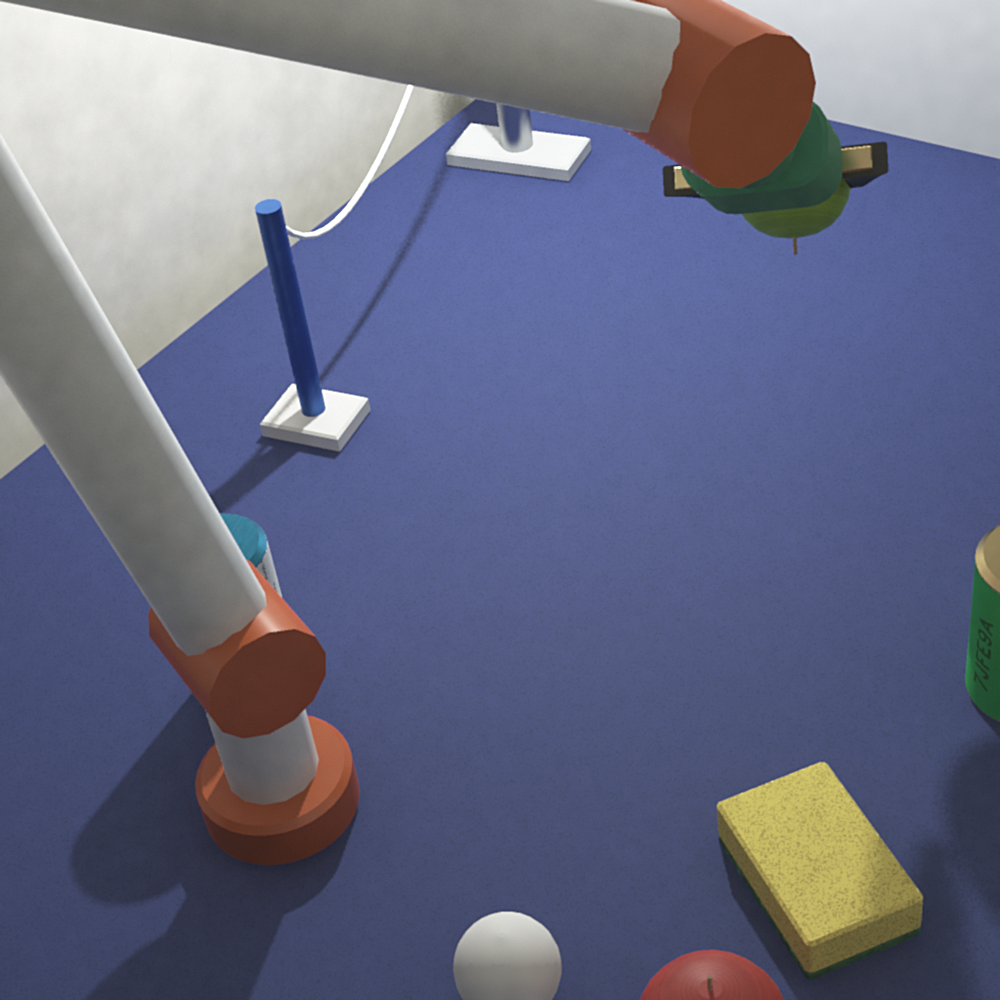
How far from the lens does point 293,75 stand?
5.157 feet

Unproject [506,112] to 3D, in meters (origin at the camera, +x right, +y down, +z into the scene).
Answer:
(0.006, -0.335, 1.589)

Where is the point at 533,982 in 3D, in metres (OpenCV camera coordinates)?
(0.017, 0.247, 0.939)

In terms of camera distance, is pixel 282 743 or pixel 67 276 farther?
pixel 282 743

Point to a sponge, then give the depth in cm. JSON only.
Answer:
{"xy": [819, 870], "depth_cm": 98.3}

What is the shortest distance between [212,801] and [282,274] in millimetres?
395

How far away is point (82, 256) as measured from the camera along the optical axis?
143.3 centimetres

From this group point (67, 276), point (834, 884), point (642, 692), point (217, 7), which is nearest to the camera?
point (217, 7)

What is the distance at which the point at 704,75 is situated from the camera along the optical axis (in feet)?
2.535

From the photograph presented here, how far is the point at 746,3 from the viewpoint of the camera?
1.604 metres

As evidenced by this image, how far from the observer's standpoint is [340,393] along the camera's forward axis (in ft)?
4.522

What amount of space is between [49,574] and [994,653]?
642 millimetres

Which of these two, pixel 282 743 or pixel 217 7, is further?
pixel 282 743

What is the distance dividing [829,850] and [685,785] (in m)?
0.113

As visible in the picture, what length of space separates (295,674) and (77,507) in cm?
40.5

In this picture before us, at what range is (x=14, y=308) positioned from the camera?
31.31 inches

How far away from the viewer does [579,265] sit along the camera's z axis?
149.8 cm

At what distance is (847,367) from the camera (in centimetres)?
135.9
